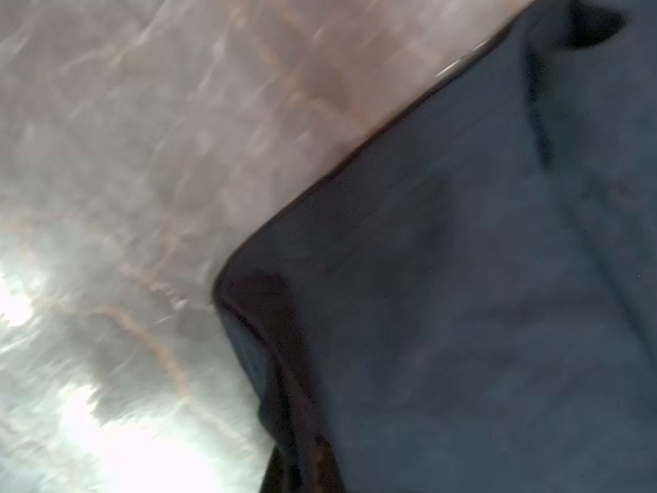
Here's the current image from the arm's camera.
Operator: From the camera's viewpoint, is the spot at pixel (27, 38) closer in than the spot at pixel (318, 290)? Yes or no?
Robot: yes
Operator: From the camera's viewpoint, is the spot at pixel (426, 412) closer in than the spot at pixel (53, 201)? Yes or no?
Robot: no
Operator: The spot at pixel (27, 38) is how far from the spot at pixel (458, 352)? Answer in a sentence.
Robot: Between the spot at pixel (458, 352) and the spot at pixel (27, 38), the distance is 6.7 inches.
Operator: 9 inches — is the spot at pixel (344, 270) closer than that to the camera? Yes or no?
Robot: yes
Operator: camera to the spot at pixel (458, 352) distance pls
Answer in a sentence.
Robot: The image puts the spot at pixel (458, 352) at a depth of 6.1 inches.
